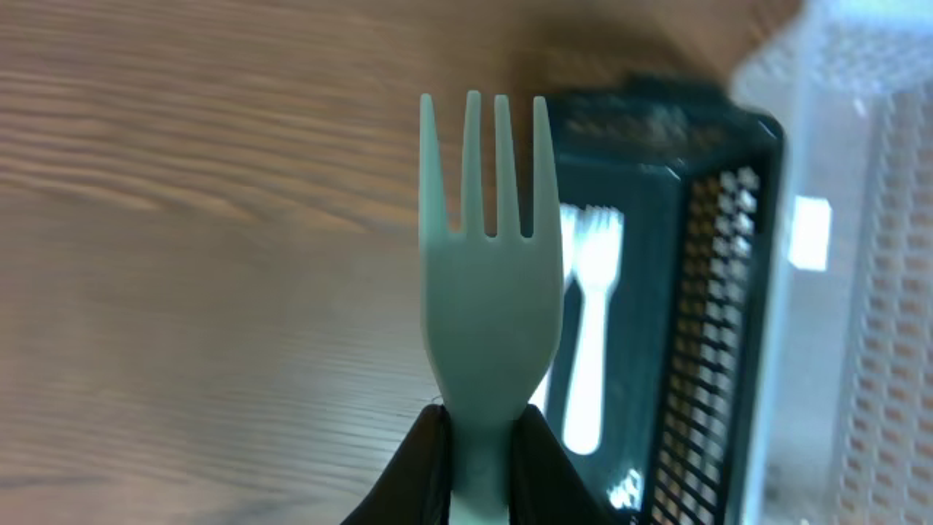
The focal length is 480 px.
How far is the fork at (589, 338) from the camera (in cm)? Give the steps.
Real size ≈ 16.5 cm
Edges: (578, 454), (602, 208)
Size in pixels = sqrt((602 - 578)^2 + (454 - 208)^2) = 247 px
Depth = focal length * real size / size in pixels = 480 * 16.5 / 247 = 32.1 cm
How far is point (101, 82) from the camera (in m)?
0.307
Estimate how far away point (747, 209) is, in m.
0.249
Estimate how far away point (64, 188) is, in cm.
30.7
